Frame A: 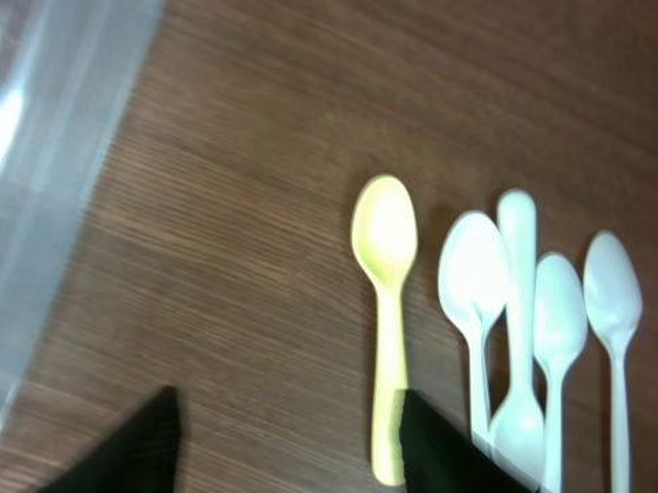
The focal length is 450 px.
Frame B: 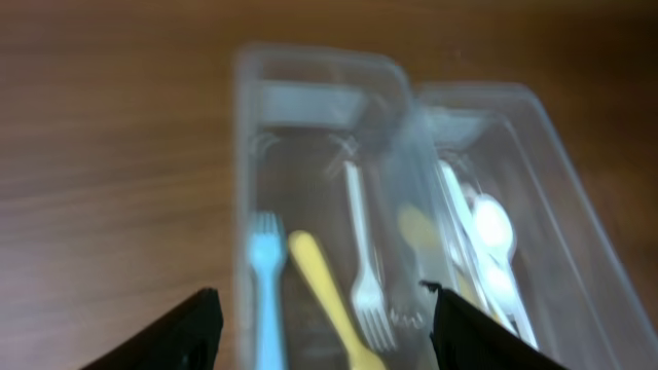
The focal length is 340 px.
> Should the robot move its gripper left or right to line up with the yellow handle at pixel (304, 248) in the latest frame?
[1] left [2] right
[1] left
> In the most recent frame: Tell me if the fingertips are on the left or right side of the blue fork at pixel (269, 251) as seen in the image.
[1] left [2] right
[2] right
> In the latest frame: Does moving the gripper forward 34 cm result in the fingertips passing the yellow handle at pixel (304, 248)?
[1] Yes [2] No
[1] Yes
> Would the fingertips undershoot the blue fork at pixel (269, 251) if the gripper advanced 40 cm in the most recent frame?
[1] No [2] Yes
[1] No
